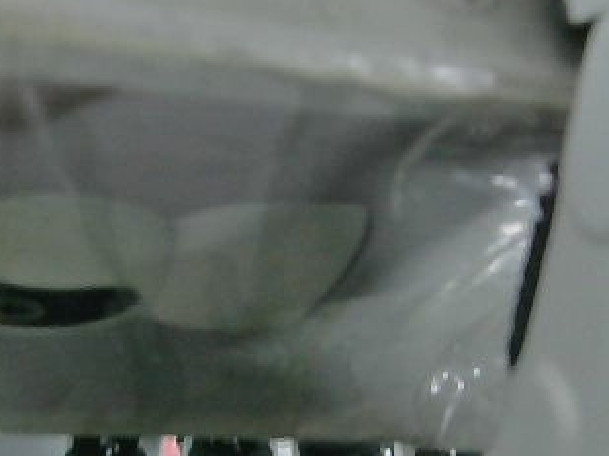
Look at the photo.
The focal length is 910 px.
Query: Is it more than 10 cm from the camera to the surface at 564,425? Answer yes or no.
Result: no
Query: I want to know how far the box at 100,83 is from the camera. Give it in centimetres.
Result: 8.5 cm
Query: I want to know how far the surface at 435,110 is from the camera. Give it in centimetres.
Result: 9.1 cm
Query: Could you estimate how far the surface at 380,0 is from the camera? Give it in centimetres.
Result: 9.1 cm
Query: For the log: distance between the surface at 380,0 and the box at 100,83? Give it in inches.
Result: 1.1 in
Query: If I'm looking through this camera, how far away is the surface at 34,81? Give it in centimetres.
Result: 8.4 cm
